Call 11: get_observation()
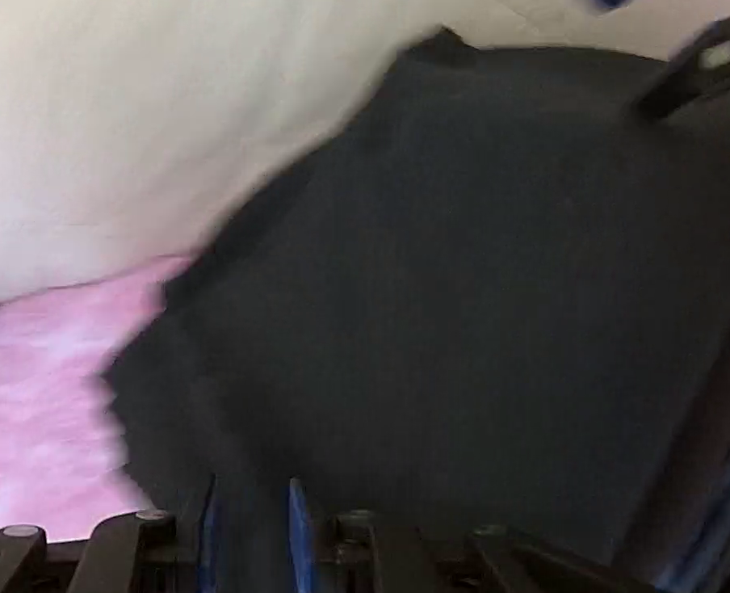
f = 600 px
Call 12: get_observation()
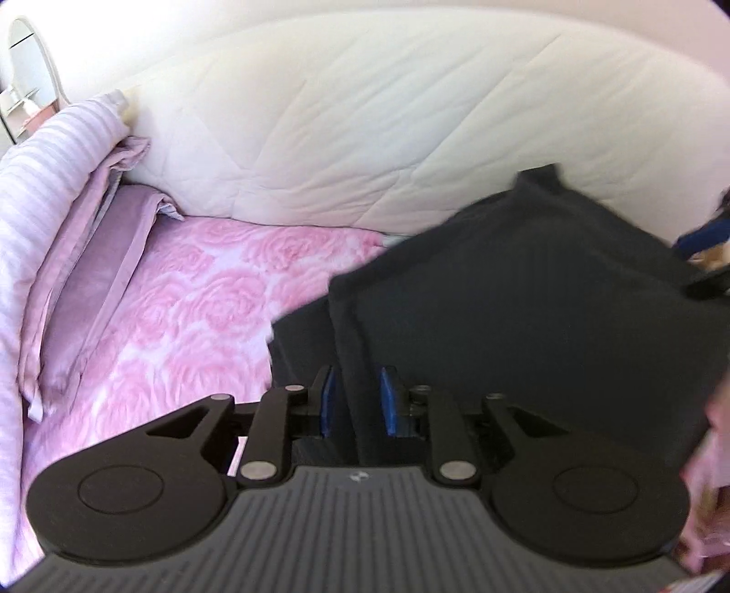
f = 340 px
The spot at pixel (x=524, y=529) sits 44 millimeters from the camera.
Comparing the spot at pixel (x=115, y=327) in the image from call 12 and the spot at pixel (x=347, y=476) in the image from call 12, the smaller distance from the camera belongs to the spot at pixel (x=347, y=476) in the image from call 12.
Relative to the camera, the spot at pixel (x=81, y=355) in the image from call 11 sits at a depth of 570 millimeters.
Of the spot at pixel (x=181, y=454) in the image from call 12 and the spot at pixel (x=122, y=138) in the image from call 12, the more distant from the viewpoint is the spot at pixel (x=122, y=138) in the image from call 12.
